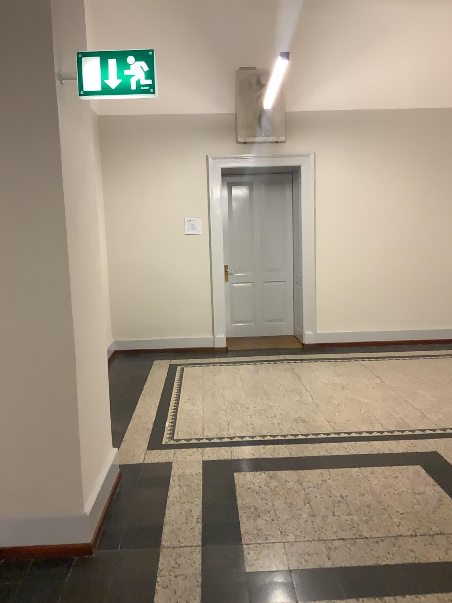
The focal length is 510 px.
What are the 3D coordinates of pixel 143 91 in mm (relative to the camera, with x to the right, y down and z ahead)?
(-387, -977, 2356)

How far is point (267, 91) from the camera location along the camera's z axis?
15.5 ft

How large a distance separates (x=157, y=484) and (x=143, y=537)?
0.53 meters

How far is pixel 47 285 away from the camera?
235 cm

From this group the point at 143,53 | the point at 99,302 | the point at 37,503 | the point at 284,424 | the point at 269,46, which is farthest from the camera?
the point at 269,46

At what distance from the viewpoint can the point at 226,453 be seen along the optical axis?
138 inches

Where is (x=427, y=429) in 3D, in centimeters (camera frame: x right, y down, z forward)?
(151, 96, 383)

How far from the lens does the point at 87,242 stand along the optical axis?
2.76 meters

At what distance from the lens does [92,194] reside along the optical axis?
2.89 meters

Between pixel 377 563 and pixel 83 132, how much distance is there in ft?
8.49

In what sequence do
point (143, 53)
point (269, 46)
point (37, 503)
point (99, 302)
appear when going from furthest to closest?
point (269, 46) > point (99, 302) > point (37, 503) > point (143, 53)

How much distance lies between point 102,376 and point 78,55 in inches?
65.3

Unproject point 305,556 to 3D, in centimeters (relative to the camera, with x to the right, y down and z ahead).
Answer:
(37, 119, 240)

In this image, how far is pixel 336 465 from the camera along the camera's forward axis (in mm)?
3286

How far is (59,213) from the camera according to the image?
7.61ft

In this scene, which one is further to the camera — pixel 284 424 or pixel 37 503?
pixel 284 424

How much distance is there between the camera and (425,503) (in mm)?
2810

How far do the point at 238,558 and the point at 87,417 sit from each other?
1006 millimetres

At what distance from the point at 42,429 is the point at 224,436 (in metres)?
1.64

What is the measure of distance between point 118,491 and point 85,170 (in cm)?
185

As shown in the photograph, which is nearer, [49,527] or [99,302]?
[49,527]

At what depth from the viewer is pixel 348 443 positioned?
361 cm

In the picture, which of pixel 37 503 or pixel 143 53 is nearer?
pixel 143 53
